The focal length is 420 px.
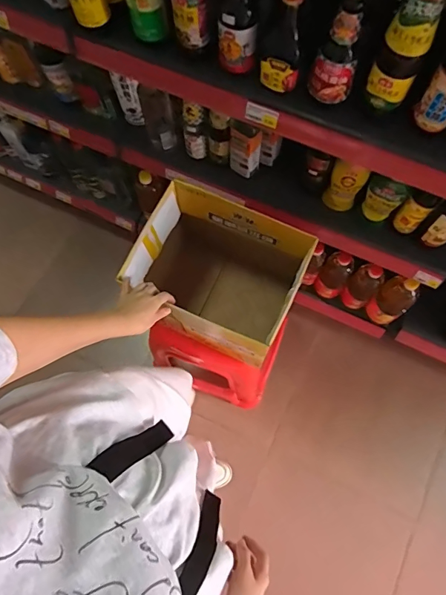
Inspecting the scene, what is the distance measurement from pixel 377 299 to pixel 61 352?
0.935 meters

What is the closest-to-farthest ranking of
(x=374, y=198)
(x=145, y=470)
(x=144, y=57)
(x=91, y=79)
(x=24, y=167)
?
(x=145, y=470), (x=144, y=57), (x=374, y=198), (x=91, y=79), (x=24, y=167)

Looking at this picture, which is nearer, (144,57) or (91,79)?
(144,57)

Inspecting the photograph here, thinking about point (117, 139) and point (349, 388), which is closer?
point (117, 139)

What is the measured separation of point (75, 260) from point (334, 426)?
1095 mm

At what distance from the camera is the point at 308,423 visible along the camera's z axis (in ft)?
4.442

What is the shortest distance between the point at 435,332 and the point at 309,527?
0.700 meters

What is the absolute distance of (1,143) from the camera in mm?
1413

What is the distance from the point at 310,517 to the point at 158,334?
743 mm

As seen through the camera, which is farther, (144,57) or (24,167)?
(24,167)

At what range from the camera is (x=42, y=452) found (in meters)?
0.433

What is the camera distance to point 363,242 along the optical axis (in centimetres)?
104.0

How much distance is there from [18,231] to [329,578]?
5.261 ft

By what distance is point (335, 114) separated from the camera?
74.1 centimetres

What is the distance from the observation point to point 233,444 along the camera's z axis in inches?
52.20

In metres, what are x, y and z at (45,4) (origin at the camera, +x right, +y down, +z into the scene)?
(-0.324, -0.537, 0.791)

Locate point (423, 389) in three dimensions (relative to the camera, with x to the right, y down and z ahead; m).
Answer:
(0.627, 0.290, 1.277)

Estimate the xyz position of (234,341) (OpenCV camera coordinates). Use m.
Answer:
(0.022, 0.087, 0.815)

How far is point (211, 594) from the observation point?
0.483m

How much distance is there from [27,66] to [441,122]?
937 mm

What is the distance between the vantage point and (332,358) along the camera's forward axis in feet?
4.599

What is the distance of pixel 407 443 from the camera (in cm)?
126.5

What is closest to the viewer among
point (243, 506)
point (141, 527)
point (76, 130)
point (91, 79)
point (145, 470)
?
point (141, 527)
